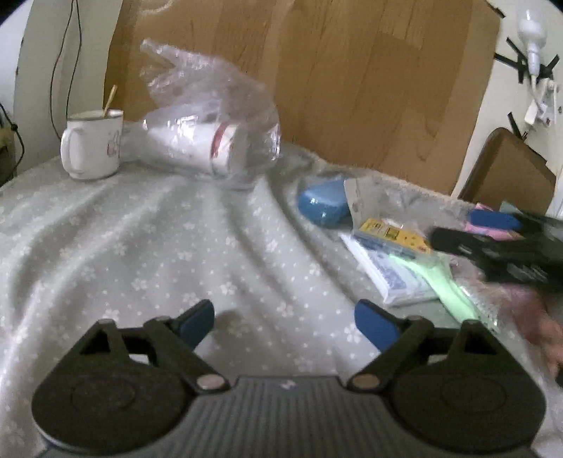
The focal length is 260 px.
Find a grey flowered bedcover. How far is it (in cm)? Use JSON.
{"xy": [141, 247], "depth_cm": 18.6}
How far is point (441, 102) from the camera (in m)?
0.379
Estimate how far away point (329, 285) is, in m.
0.181
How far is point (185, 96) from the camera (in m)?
0.324
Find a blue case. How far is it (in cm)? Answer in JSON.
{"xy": [324, 204], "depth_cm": 28.3}
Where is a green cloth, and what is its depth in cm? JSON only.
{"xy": [447, 282], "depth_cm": 20.4}
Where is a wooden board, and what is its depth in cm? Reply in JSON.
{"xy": [352, 70], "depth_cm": 36.0}
